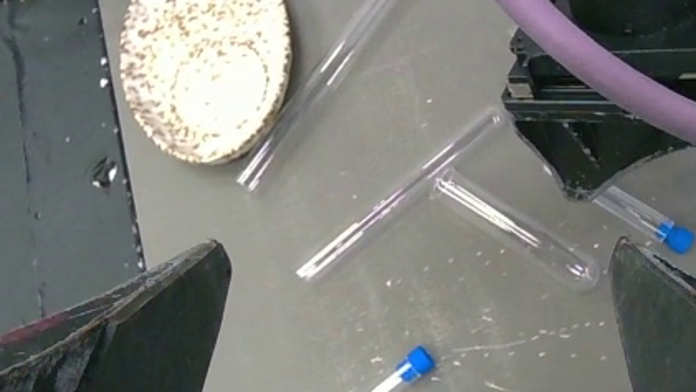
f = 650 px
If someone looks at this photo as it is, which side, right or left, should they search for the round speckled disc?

left

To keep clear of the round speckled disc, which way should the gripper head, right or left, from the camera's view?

right

